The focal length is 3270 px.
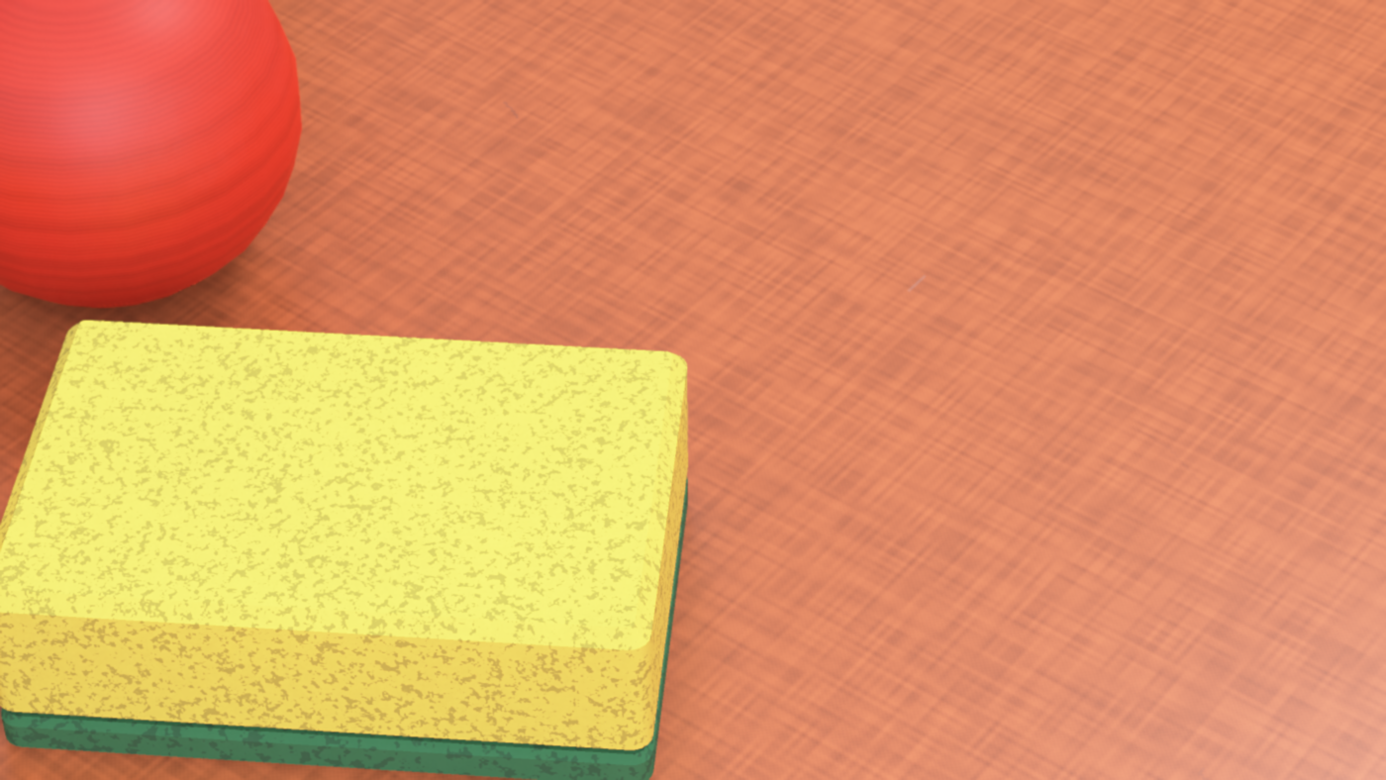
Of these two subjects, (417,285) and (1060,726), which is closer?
(1060,726)

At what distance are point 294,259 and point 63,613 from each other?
0.351ft

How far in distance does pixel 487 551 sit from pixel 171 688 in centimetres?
4.5

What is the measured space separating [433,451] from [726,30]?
0.14m

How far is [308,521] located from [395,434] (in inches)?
0.76

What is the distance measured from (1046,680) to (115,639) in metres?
0.12

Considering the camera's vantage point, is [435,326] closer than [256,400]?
No

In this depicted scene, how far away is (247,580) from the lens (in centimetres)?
41.7

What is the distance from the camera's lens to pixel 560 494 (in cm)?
42.8

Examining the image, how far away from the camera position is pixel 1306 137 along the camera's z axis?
1.739 feet

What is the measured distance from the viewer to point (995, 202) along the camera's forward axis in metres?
0.52

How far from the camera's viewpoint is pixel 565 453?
434 mm

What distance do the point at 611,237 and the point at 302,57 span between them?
0.07m

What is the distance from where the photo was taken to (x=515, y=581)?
1.366 feet

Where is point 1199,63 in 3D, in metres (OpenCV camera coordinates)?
(0.084, -0.054, 0.545)

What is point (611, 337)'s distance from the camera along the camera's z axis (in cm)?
49.5

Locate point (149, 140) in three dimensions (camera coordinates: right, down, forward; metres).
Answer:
(-0.077, -0.035, 0.465)

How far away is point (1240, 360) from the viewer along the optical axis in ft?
1.61

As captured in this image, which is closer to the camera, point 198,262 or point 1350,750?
point 1350,750

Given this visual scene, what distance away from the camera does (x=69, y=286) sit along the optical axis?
1.568ft

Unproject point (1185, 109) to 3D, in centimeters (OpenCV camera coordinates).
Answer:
(8.1, -4.6, 53.6)
